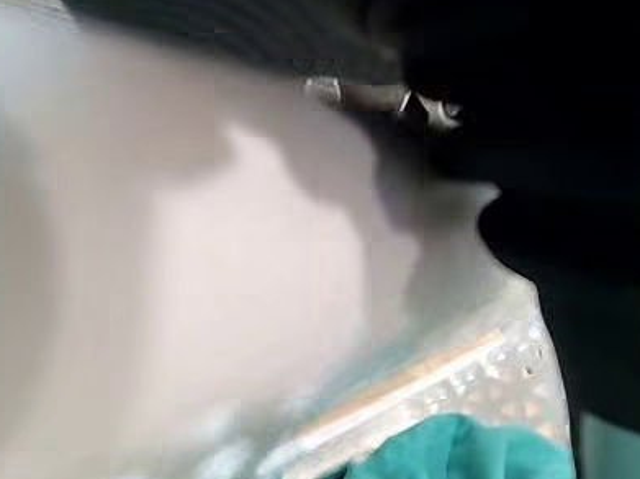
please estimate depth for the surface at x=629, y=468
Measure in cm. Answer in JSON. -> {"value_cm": 6.4}
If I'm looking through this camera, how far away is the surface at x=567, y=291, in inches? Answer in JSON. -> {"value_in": 2.4}
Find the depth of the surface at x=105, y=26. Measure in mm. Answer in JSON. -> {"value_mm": 79}
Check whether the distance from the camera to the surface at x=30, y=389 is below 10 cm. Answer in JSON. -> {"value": true}
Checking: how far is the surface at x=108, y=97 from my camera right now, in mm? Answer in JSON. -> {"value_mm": 68}
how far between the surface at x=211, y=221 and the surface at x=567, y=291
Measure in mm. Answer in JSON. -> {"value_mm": 50}
